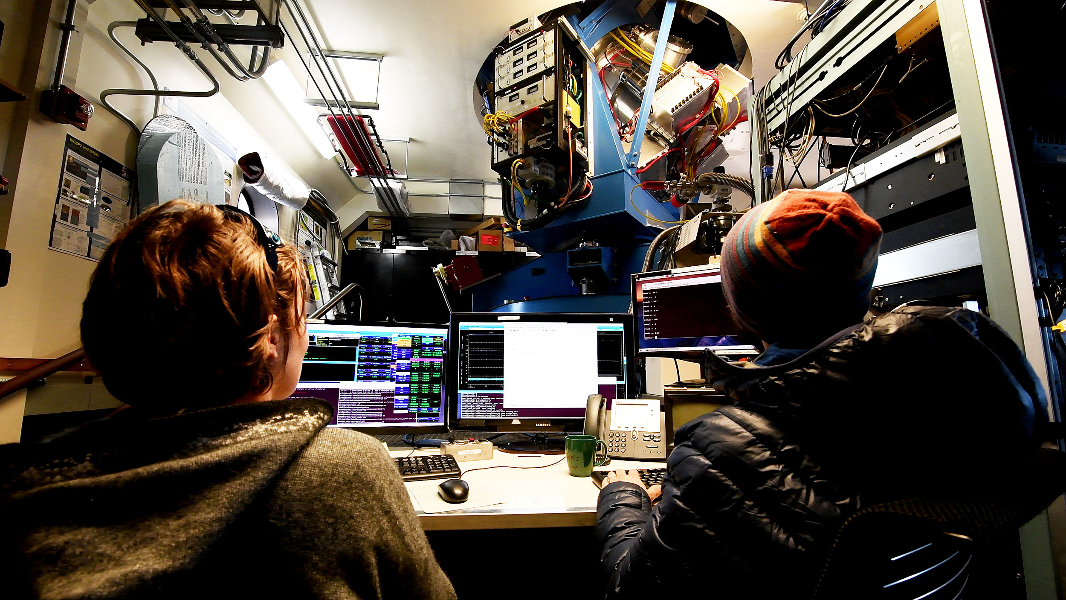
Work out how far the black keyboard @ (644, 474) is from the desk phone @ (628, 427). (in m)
0.25 m.
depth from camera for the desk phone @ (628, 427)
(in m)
1.59 m.
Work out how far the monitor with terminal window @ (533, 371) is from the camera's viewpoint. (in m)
1.76 m.
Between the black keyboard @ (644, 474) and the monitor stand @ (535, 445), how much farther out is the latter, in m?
0.40 m.
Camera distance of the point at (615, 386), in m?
1.79 m.
